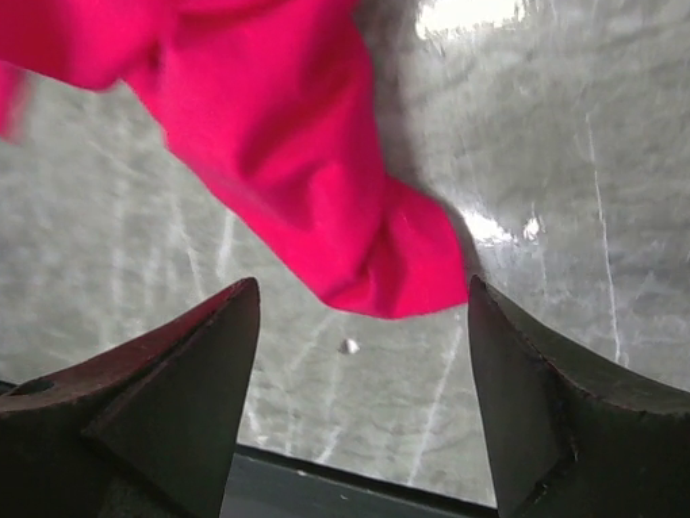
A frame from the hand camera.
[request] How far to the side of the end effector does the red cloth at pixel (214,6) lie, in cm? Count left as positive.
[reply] 5.1
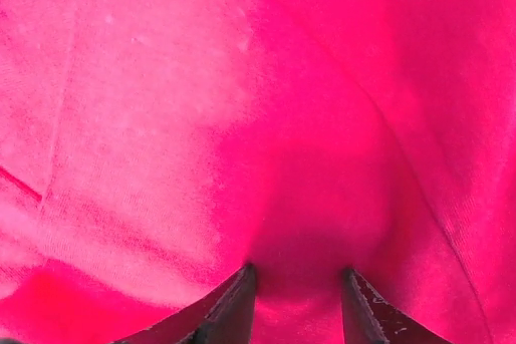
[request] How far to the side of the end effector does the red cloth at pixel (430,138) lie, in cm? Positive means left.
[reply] -4.1
